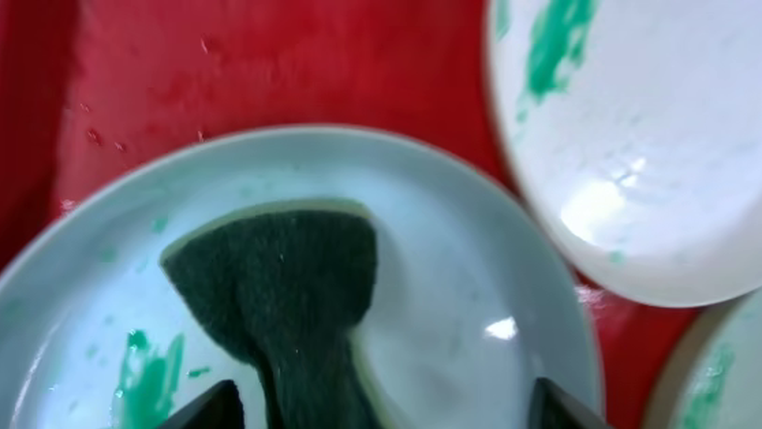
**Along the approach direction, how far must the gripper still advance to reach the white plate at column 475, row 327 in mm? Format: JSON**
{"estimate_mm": 55}

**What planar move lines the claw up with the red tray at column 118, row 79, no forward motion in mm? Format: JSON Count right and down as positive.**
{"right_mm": -71, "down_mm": -61}

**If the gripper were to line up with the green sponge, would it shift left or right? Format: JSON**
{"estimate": "left"}

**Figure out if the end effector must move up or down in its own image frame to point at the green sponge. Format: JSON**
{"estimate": "up"}

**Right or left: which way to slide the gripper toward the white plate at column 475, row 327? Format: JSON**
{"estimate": "right"}

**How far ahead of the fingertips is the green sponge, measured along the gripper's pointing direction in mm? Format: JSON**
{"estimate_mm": 16}

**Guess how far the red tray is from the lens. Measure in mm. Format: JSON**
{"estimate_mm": 117}

